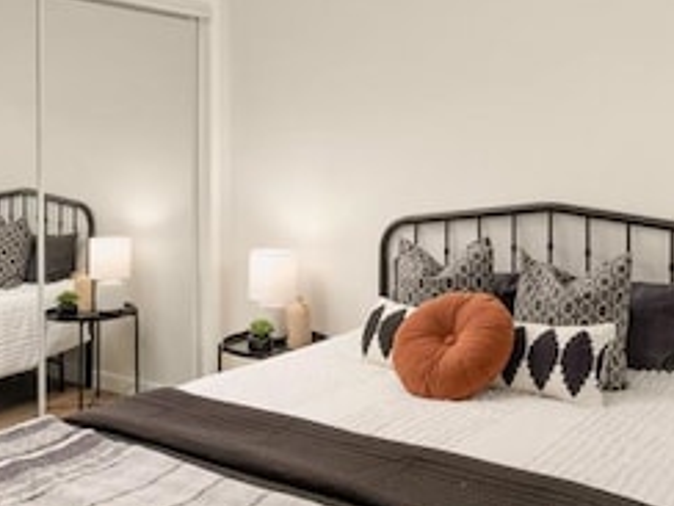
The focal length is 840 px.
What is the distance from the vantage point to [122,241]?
3.68 meters

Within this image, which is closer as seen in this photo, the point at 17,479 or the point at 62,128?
the point at 17,479

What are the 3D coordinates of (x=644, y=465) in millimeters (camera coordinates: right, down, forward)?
(715, 483, 1959)

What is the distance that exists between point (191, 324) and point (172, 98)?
108 cm

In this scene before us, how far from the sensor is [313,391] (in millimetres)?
2615

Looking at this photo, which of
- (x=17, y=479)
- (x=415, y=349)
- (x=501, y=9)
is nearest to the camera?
(x=17, y=479)

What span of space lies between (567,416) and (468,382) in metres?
0.30

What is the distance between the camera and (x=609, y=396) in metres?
2.49

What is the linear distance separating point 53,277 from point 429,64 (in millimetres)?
1756

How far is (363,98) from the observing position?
3631 millimetres

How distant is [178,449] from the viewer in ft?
6.97

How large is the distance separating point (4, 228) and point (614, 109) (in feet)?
7.65

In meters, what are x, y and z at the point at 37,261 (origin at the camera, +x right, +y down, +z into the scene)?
(-1.17, 0.02, 3.38)

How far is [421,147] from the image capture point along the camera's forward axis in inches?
137

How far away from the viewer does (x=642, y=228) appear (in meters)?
2.93

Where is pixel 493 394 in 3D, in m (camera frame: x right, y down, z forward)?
(0.48, 0.42, 2.57)

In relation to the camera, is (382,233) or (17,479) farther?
(382,233)

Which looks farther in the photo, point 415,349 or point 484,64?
point 484,64

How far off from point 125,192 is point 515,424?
2110 mm

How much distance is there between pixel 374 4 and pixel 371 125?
0.53 metres

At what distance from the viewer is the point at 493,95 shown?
10.6 feet

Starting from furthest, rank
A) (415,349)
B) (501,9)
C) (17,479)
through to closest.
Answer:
(501,9) > (415,349) > (17,479)

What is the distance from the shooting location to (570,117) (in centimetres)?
305
